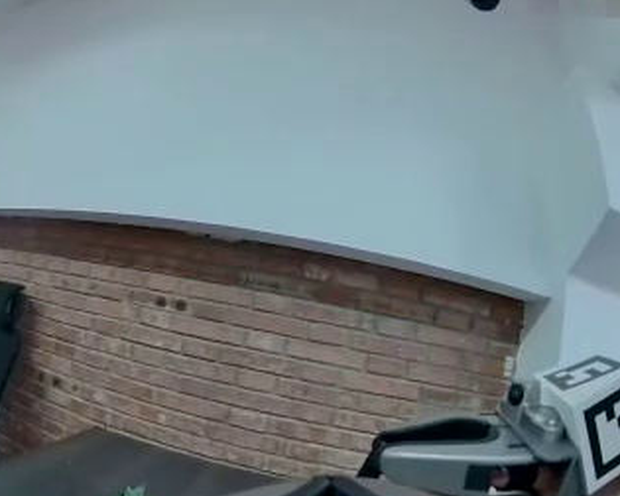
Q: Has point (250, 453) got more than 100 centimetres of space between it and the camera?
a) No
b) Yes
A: a)
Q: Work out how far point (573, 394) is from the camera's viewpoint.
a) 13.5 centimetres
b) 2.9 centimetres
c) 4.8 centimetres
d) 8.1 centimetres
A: a)
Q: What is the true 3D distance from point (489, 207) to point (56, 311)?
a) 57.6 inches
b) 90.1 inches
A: a)
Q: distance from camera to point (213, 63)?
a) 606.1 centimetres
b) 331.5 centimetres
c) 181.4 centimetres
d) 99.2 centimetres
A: d)
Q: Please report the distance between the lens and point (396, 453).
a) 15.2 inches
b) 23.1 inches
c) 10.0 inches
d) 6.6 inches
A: d)
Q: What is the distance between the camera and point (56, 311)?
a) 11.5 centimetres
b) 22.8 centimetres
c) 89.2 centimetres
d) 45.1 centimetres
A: c)
